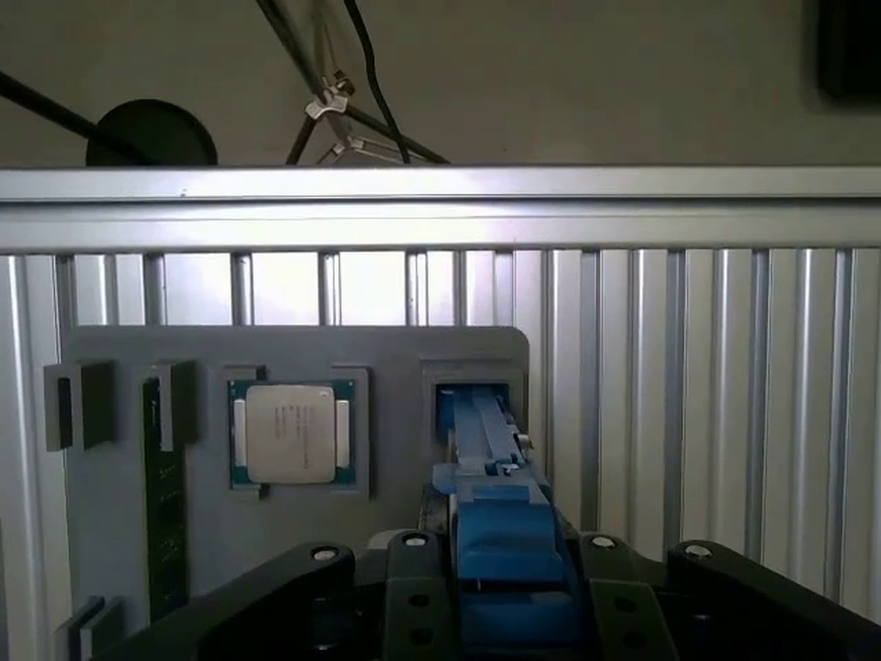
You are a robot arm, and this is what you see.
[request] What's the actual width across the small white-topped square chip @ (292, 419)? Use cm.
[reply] 3.7 cm
